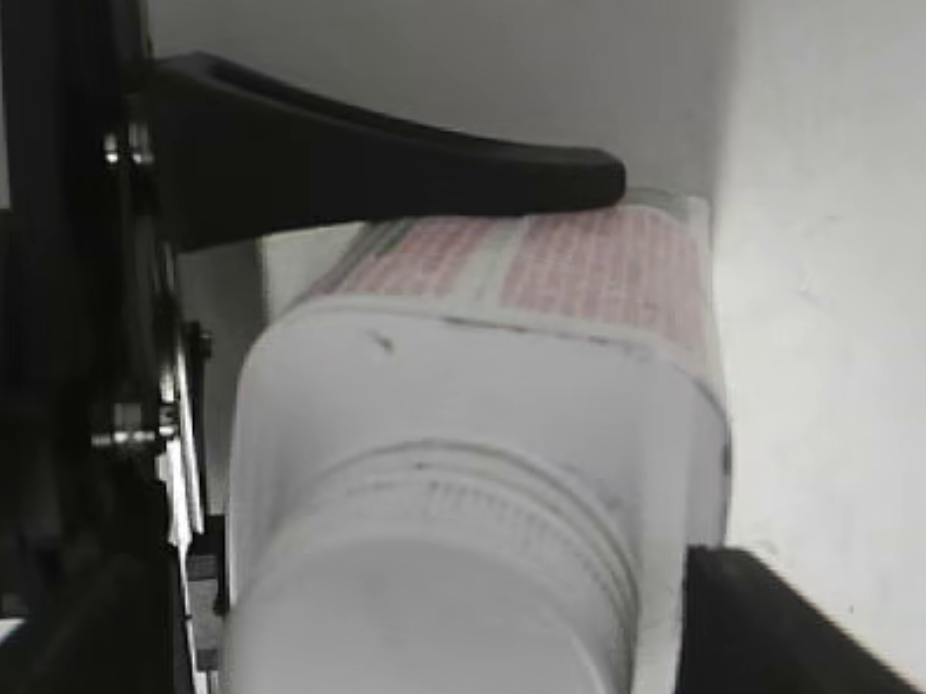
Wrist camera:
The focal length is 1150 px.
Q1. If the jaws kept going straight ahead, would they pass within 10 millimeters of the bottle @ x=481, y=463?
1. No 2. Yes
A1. 1.

